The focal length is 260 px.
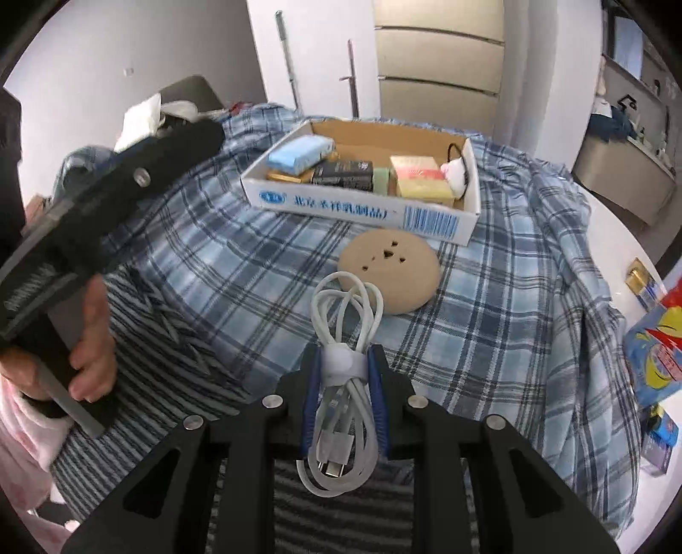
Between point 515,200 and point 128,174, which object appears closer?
point 128,174

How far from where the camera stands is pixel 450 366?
6.41 inches

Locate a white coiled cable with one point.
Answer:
[337, 323]

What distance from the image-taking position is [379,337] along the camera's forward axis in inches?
7.15

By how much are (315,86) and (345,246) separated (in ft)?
5.665

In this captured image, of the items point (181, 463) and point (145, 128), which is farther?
point (145, 128)

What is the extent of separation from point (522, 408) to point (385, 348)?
0.112m

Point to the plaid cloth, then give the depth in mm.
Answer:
(512,298), 187 mm

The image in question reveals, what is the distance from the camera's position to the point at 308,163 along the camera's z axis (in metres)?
0.272

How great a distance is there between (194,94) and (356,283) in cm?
114.8

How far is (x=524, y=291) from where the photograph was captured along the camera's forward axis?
0.618 ft

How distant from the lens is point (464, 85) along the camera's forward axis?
2.442ft

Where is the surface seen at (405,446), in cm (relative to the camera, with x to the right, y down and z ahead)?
(1.9, 4.6, 6.3)

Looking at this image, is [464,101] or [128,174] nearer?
[128,174]

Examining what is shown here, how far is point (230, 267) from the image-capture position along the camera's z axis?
233 millimetres

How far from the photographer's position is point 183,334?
17.4cm

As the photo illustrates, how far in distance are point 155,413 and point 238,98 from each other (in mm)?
3635

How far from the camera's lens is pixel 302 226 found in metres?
0.259

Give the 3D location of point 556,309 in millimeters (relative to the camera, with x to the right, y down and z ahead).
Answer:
(180, 21, 162)

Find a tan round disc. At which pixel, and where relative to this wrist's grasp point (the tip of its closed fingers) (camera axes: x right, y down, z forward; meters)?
(390,271), offset (0.037, -0.046, 0.065)
